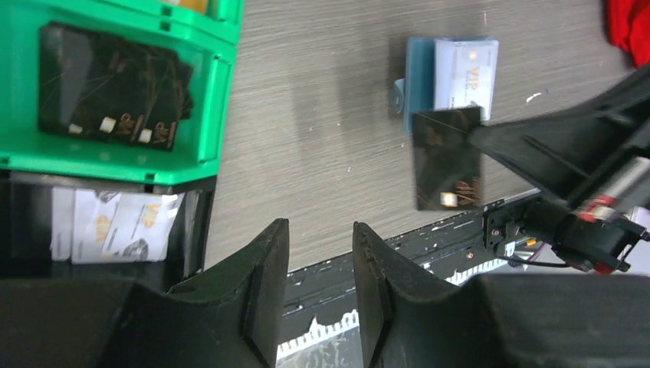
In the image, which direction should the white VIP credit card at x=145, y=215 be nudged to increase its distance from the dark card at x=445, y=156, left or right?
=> left
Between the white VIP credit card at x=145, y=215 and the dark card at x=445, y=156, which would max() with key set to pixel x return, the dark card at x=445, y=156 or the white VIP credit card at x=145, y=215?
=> the dark card
